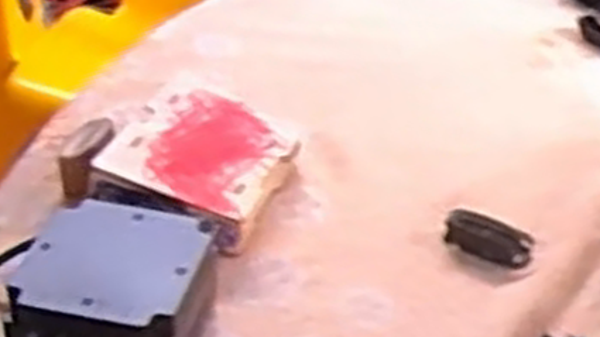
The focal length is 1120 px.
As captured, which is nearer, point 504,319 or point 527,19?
point 504,319

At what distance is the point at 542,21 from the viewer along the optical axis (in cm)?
85.0

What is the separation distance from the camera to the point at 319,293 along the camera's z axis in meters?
0.57

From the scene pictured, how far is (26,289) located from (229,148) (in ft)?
0.54

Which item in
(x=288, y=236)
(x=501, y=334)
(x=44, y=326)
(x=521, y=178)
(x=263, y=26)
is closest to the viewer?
(x=44, y=326)

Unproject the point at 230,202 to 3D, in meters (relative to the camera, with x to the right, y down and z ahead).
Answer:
(-0.035, 0.017, 0.579)

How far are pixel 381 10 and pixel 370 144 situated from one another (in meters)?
0.20

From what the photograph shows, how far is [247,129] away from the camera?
0.63 metres

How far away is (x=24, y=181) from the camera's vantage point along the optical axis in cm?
63.3

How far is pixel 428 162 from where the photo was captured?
0.69 m

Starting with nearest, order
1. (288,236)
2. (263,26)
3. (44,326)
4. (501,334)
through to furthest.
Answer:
(44,326)
(501,334)
(288,236)
(263,26)

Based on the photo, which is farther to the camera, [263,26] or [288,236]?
[263,26]

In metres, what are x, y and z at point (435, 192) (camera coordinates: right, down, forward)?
(0.080, 0.014, 0.656)

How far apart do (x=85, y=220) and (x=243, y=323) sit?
0.295 feet

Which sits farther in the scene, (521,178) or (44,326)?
(521,178)

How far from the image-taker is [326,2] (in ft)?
2.79

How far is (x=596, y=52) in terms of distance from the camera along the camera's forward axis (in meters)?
0.82

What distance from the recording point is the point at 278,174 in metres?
0.64

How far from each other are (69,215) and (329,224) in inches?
6.02

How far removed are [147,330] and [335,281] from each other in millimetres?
134

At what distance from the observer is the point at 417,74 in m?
0.78

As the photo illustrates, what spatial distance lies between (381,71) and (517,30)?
131 millimetres

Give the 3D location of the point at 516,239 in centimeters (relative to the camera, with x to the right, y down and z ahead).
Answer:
(11.8, 3.8, 60.7)
